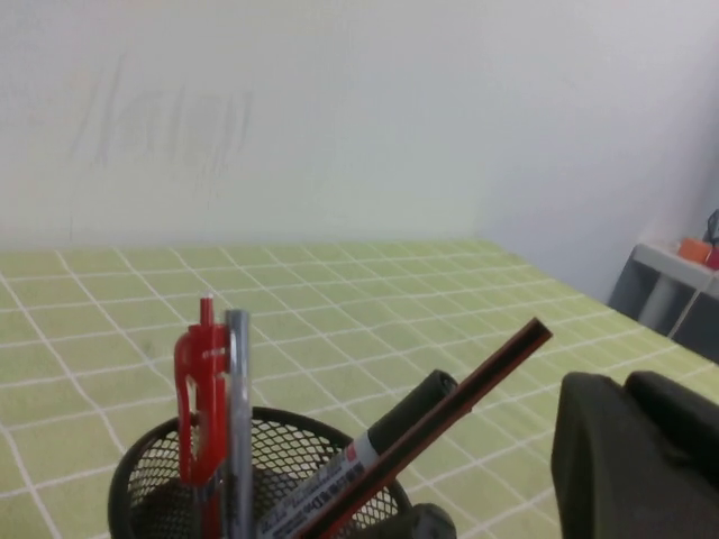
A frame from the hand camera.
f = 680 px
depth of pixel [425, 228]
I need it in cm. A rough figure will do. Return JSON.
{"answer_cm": 82}

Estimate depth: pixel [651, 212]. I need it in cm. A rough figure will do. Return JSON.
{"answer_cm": 120}

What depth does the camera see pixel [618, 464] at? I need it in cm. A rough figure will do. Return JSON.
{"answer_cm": 9}

